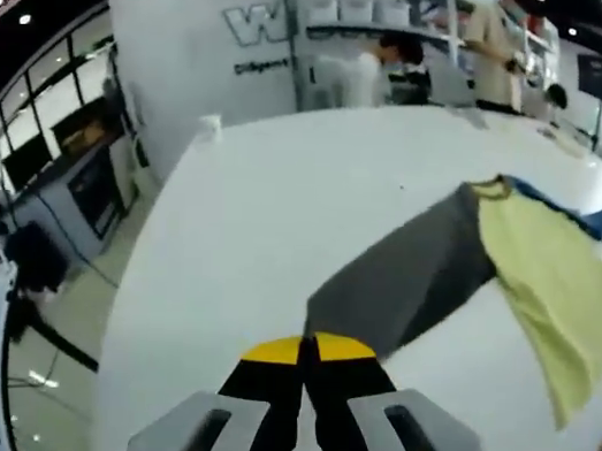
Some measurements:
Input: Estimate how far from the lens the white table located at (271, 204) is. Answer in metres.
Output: I'd say 0.409 metres.
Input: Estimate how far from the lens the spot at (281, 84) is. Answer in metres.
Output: I'd say 2.212 metres.
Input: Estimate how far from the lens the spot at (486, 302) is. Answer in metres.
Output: I'd say 0.219 metres.
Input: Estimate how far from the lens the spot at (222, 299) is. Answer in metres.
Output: I'd say 0.269 metres.
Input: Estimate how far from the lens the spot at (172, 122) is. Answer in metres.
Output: I'd say 2.058 metres.
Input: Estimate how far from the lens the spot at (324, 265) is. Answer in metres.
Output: I'd say 0.297 metres.
